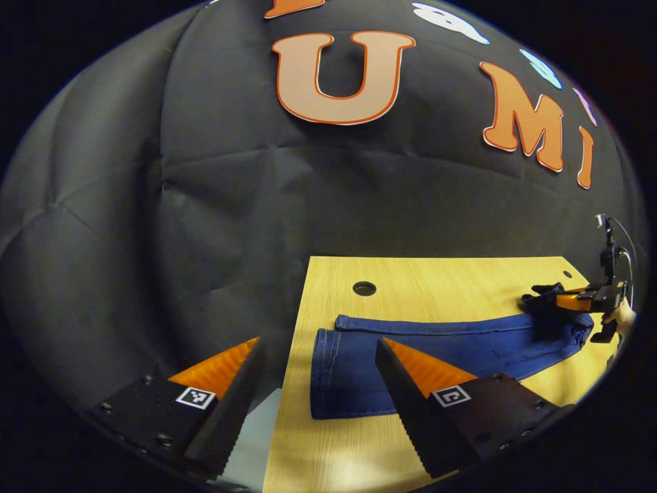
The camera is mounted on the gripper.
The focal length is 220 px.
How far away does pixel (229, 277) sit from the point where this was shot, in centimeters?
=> around 54.4 cm
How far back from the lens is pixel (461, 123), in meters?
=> around 0.353 m
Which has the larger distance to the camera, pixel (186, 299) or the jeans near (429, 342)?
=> pixel (186, 299)
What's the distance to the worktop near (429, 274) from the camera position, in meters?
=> around 0.555 m
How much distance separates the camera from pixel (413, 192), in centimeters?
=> around 48.7 cm
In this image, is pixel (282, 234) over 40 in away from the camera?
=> nope
